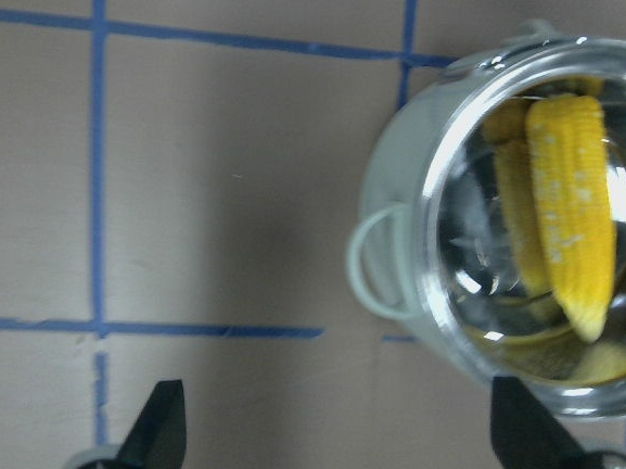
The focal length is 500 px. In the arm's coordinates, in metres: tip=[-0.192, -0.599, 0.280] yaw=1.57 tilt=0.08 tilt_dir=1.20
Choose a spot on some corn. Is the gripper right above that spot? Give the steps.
Corn: at (565, 131)
Where the gripper would land: (285, 228)
Error right in the image ≈ 0.184 m
Error up in the image ≈ 0.080 m
Image right, in the arm's axes = (cos(yaw), sin(yaw)) = (cos(1.57), sin(1.57)) = (0.001, 1.000)
Image up, in the arm's axes = (-sin(yaw), cos(yaw)) = (-1.000, 0.001)
Move = error right × image right + error up × image up = 0.184 × (0.001, 1.000) + 0.080 × (-1.000, 0.001) = (-0.080, 0.184) m
Target = tip + move = (-0.192, -0.599) + (-0.080, 0.184) = (-0.272, -0.415) m
Length of the move = √((-0.080)² + 0.184²) = 0.201 m
Lined up (within 0.02 m)? 0.201 ≥ 0.02, so no
